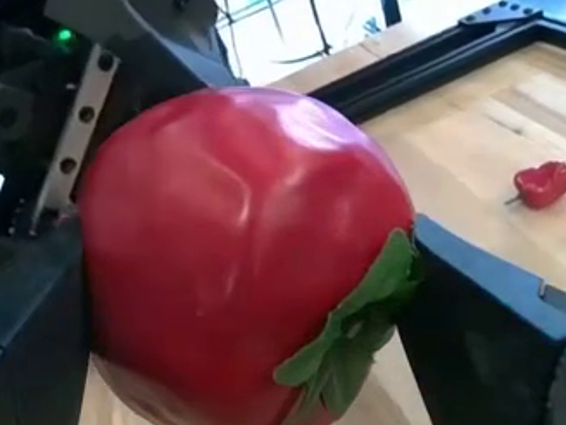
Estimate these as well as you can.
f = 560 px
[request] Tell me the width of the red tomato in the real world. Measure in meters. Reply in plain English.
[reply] Side to side, the width of the red tomato is about 0.048 metres.
